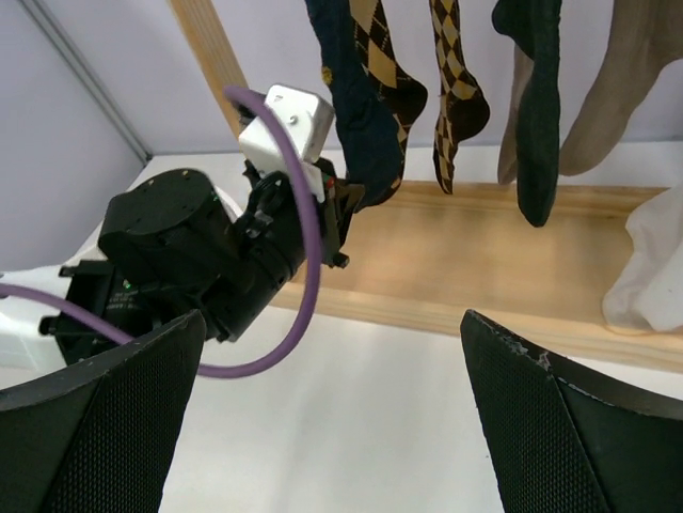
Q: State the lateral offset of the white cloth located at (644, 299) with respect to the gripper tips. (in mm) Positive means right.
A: 303
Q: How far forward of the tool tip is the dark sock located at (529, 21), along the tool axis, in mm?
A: 234
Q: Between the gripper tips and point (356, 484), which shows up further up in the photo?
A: the gripper tips
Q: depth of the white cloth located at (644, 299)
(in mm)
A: 408
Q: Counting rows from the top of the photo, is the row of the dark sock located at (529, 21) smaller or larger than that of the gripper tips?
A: smaller
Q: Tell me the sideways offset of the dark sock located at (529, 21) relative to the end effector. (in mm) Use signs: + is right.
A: 137
